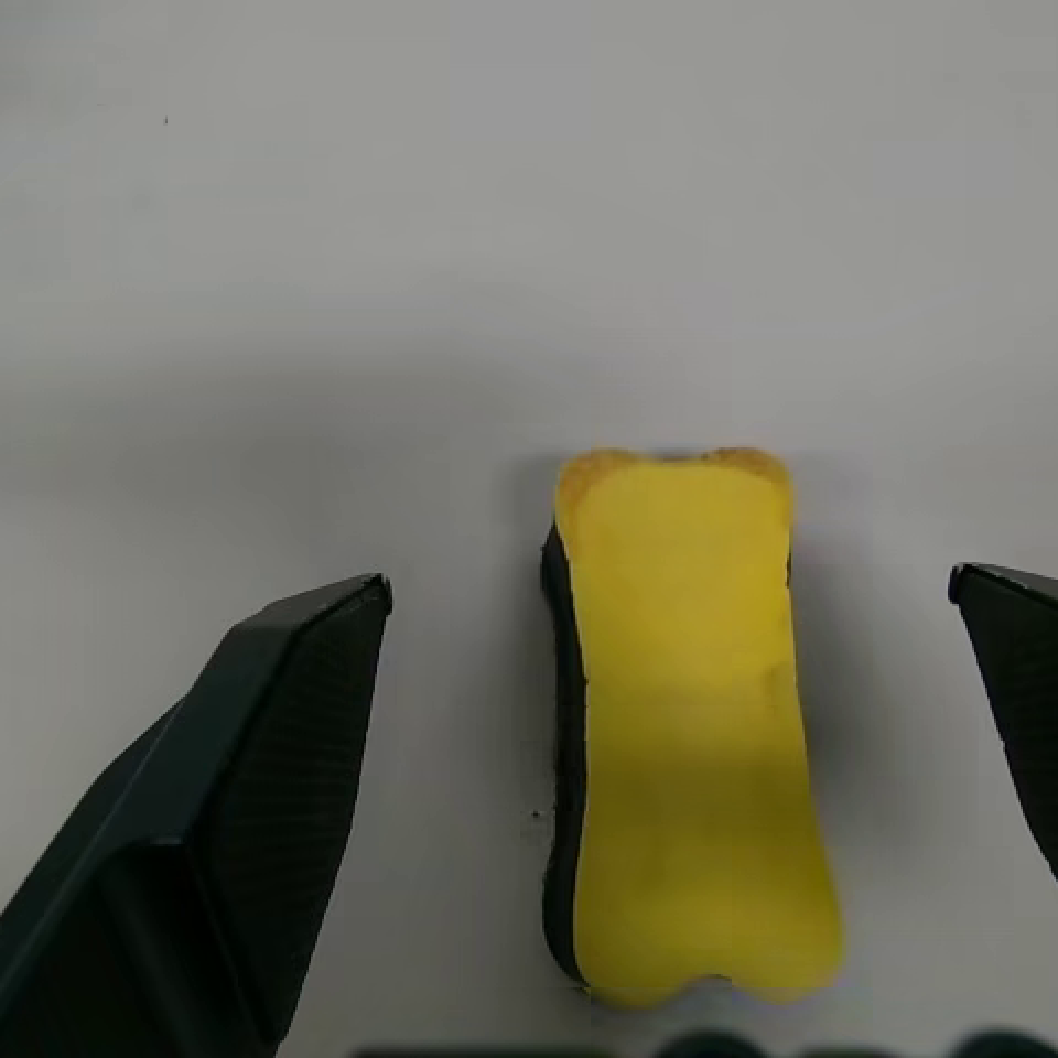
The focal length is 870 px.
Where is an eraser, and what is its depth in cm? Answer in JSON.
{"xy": [688, 728], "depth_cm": 10.9}
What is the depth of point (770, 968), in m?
0.101
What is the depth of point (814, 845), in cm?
10.7
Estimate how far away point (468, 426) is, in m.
0.145
